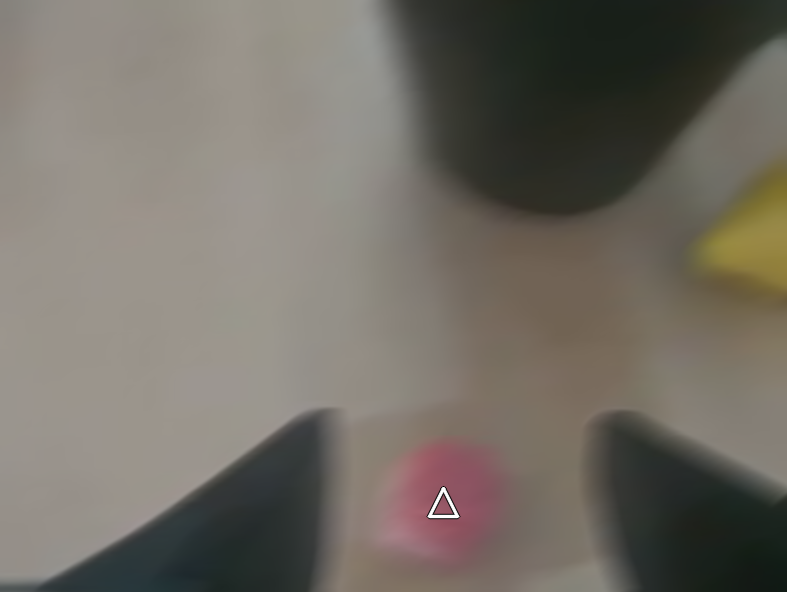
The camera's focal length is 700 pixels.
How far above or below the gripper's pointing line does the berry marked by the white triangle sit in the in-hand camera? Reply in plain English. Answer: In the gripper's own frame, the berry marked by the white triangle's up/down displacement from the approach line is 3.9 centimetres down.
